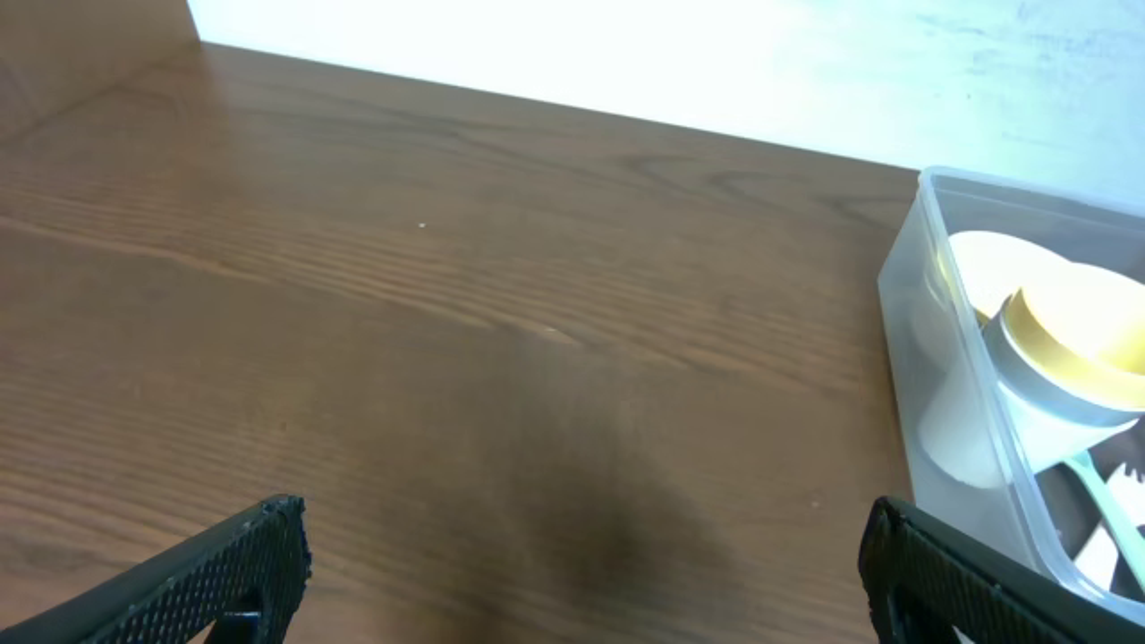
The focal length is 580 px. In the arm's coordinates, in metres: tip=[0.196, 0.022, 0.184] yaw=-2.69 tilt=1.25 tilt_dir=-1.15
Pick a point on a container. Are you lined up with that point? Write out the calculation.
Container: at (1024, 510)
Where the gripper would land, going straight down: below the image
Offset right in the image ~ 0.185 m
Offset up in the image ~ 0.065 m
Image right, in the arm's axes = (cos(yaw), sin(yaw)) = (cos(-2.69), sin(-2.69)) = (-0.900, -0.436)
Image up, in the arm's axes = (-sin(yaw), cos(yaw)) = (0.436, -0.900)
Move = offset right * image right + offset up * image up = 0.185 * (-0.900, -0.436) + 0.065 * (0.436, -0.900) = (-0.138, -0.139) m
New position = tip + move = (0.196, 0.022) + (-0.138, -0.139) = (0.058, -0.117) m
Distance to move = sqrt((-0.138)**2 + (-0.139)**2) = 0.196 m
Lined up (within 0.02 m)? 0.196 >= 0.02, so no
